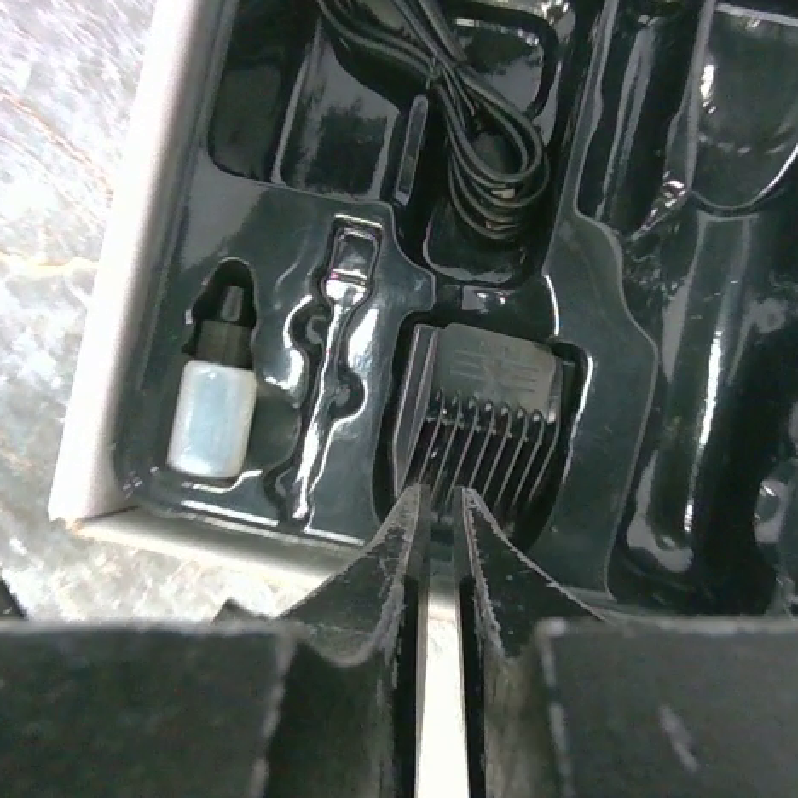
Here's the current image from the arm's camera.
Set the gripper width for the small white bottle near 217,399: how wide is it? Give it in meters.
Approx. 0.021 m.
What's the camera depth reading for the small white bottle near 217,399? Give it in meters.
Approx. 0.184 m.
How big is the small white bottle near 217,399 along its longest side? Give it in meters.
Approx. 0.054 m.
